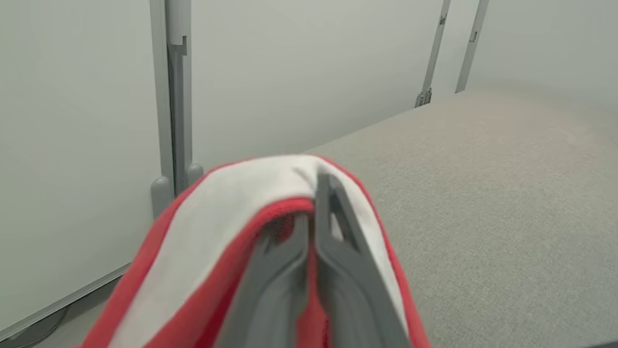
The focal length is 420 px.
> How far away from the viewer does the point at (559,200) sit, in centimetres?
I'd estimate 61.9 centimetres.
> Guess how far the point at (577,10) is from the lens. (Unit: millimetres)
1200 millimetres from the camera.
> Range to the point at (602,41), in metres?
It's roughly 1.190 metres from the lens.
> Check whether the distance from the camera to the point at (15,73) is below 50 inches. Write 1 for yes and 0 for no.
1
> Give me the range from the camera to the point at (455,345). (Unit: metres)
Maybe 0.403 metres.
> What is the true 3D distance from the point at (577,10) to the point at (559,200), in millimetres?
It comes to 894 millimetres.
